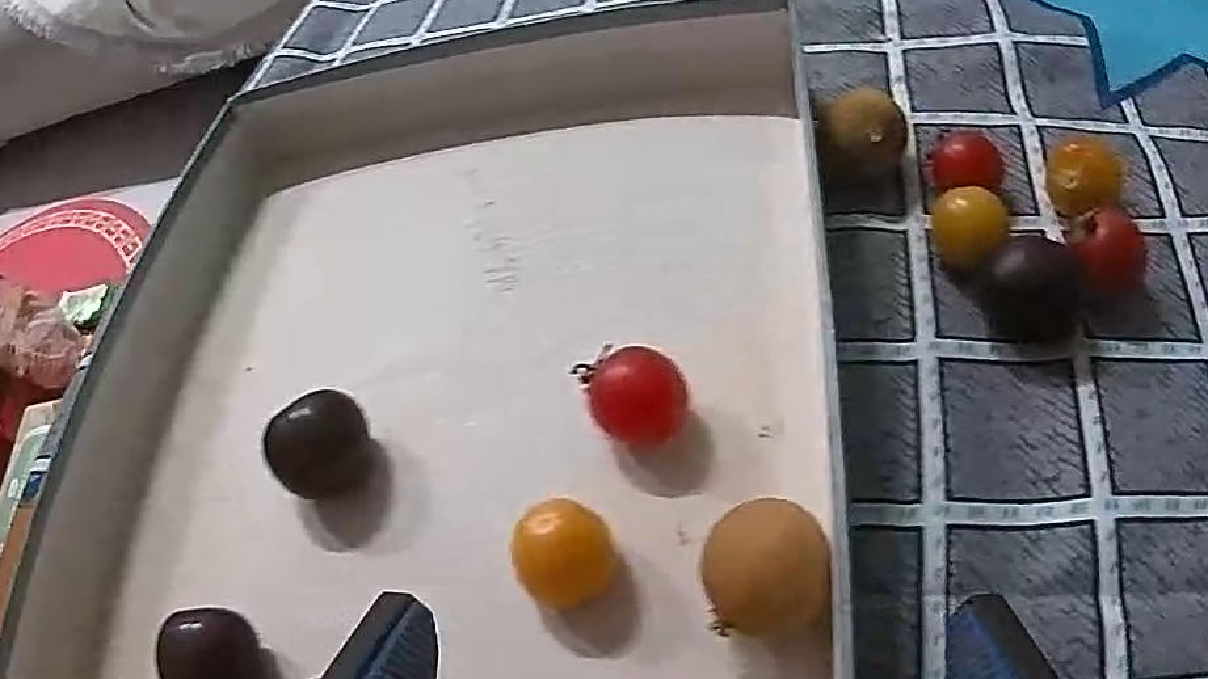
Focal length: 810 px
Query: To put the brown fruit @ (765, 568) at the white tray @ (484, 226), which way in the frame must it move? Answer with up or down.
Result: up
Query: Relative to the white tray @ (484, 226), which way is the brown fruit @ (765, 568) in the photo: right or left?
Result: right
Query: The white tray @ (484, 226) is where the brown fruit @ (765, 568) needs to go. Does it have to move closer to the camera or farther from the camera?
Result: farther
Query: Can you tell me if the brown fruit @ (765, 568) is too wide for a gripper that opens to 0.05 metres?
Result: nope
